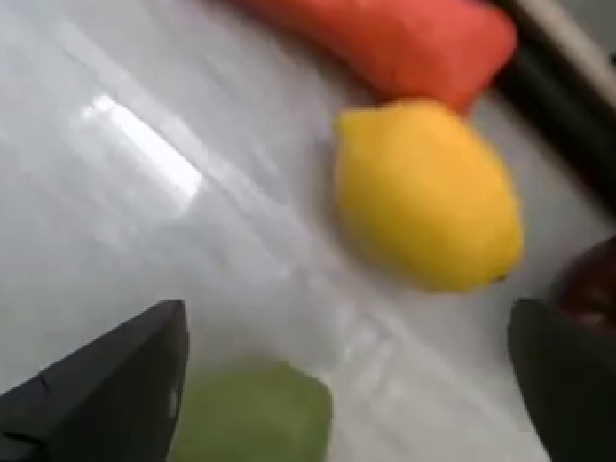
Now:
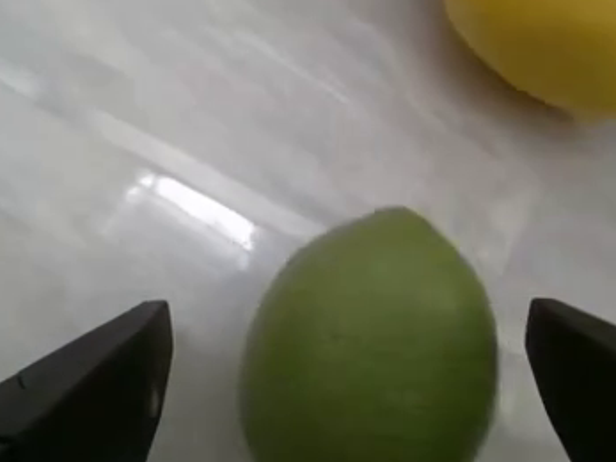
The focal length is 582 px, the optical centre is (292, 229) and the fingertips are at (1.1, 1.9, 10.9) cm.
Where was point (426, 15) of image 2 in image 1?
[324, 173]
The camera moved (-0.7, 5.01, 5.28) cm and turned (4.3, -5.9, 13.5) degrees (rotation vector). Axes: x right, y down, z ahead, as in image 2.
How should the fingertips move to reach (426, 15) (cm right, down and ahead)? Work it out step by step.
In image 1: (324, 173)
Lens distortion: small
Corrected for the turn = (324, 173) rotated by (-4.3, 5.9, -13.5) degrees = (375, 203)
Parallax in y = 203 − 15 = 188 px
Pixels from centre = 203 − 229 = -26 px
Depth = (focal length × move down − pixels from centre × move ahead) / parallax = (582 × 5.01 − (-26) × 5.28) / 188 = (2915.82 − (-137.28)) / 188 = 3053.1 / 188 = 16.2 cm
Right of the camera = (x − centre x) × depth / focal length = (426 − 292) × 16.2 / 582 = 3.7 cm
Down from the camera = (y − centre y) × depth / focal length = (15 − 229) × 16.2 / 582 = -6.0 cm
Offset = (right, down, depth) − fingertips = (3.7, -6.0, 16.2) − (1.1, 1.9, 10.9) = (2.6, -7.9, 5.3) cm
Between the fingers? no
